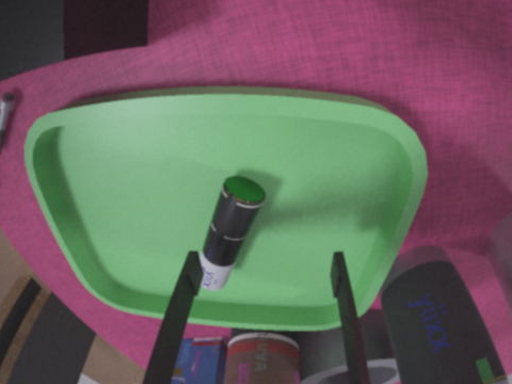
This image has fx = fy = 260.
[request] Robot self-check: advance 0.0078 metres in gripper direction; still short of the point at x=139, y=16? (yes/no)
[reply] yes
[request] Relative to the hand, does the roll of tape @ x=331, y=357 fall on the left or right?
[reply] right
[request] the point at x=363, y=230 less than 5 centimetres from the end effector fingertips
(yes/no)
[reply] no
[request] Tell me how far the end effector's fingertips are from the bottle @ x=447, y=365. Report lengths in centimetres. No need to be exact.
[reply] 11 centimetres
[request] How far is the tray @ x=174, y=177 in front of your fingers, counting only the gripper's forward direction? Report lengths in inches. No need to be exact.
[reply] 1 inch
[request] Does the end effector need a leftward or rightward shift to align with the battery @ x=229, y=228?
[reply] left
